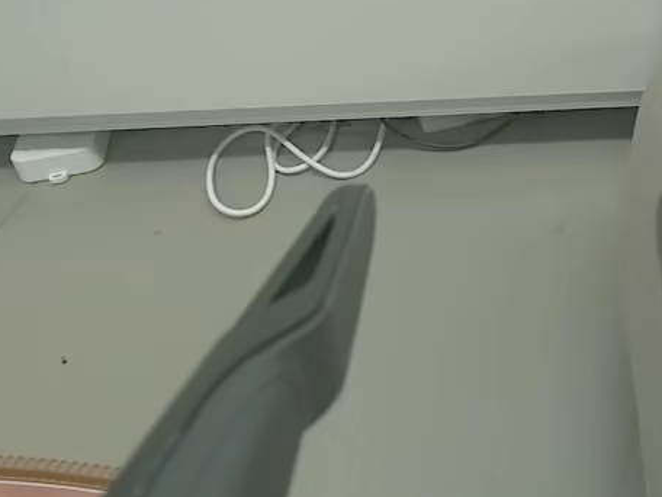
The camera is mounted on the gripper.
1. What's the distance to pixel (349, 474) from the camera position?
563 mm
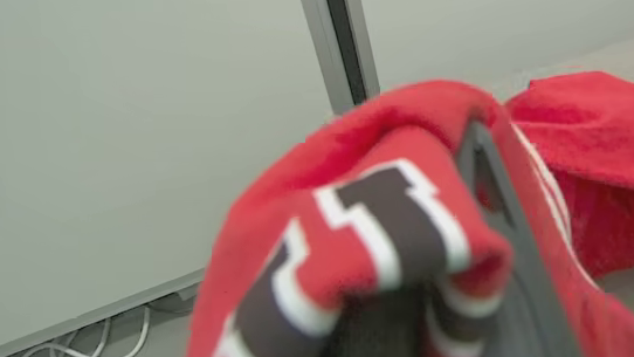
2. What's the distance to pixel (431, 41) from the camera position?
788 mm
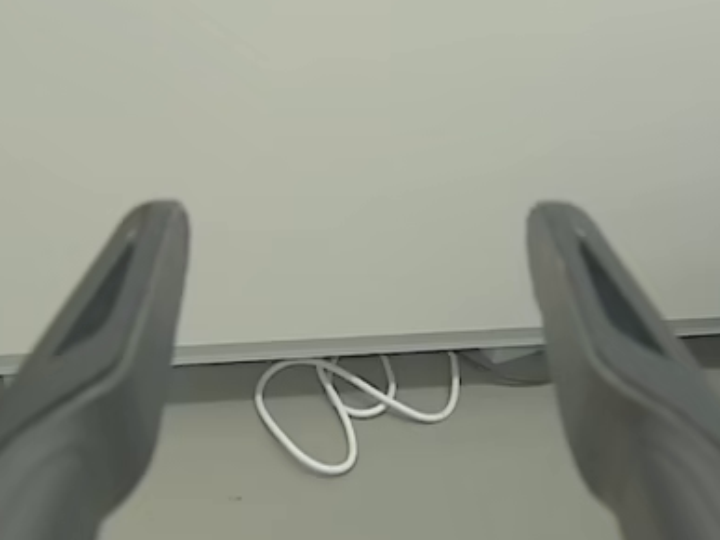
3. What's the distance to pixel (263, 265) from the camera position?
795 mm
